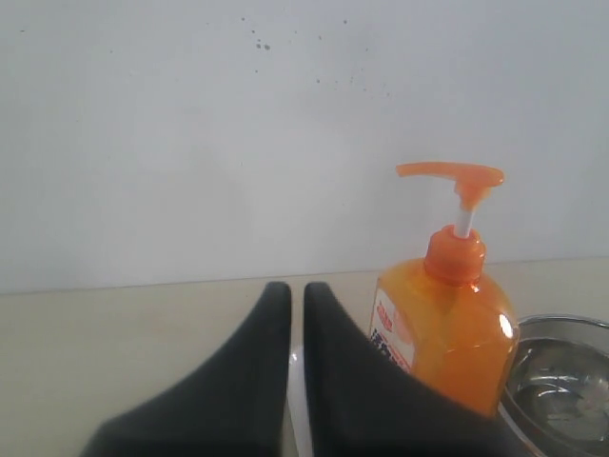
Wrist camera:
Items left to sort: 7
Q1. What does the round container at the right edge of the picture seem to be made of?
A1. It seems to be made of shiny metal.

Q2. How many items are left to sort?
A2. There are 7 items left to sort.

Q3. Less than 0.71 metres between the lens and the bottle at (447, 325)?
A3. Yep

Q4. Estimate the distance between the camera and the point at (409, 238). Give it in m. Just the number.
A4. 0.666

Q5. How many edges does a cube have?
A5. A cube has 12 edges.

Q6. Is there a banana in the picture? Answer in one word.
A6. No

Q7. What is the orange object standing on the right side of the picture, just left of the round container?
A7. It is a pump bottle.

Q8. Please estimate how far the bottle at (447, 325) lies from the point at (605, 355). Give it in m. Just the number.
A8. 0.274

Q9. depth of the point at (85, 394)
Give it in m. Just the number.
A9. 0.470

